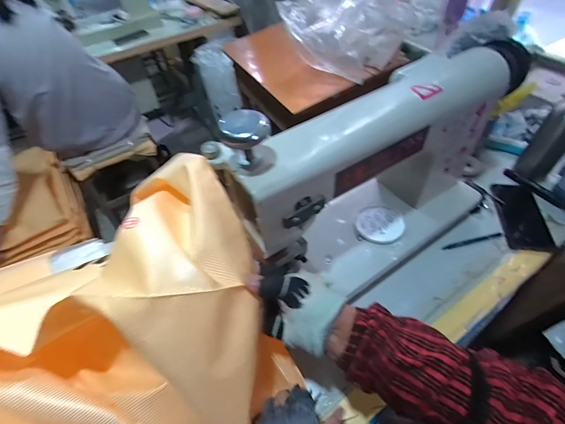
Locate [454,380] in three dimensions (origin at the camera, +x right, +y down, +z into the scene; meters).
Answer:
(0.167, 0.164, 0.294)

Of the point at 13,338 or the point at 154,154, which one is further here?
the point at 154,154

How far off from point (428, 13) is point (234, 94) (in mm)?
879

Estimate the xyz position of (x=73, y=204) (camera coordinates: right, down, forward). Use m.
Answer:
(-0.885, -0.034, 1.282)

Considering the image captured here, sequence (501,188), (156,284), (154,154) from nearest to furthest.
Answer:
(156,284) < (501,188) < (154,154)

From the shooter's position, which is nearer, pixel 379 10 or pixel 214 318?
pixel 214 318

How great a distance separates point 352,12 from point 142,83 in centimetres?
122.9

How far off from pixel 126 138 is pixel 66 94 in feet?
0.853

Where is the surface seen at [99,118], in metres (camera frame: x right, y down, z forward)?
(-0.664, -0.338, 1.095)

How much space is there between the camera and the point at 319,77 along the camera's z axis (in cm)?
98.9

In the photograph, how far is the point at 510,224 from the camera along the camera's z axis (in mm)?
765

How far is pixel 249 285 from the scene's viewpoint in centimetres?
33.3

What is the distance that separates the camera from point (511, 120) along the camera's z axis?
2.579ft

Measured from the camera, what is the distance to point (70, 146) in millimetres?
1100

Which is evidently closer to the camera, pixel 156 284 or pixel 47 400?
pixel 156 284

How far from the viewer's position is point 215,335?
0.303 m

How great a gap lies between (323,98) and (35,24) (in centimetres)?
90.0

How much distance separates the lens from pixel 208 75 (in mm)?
1521

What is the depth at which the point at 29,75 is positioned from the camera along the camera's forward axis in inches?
35.99

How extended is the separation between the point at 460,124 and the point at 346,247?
268 mm

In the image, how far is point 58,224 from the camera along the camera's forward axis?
3.639ft

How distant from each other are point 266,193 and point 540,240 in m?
0.784

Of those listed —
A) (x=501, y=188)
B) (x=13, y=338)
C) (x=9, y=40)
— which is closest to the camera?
(x=13, y=338)
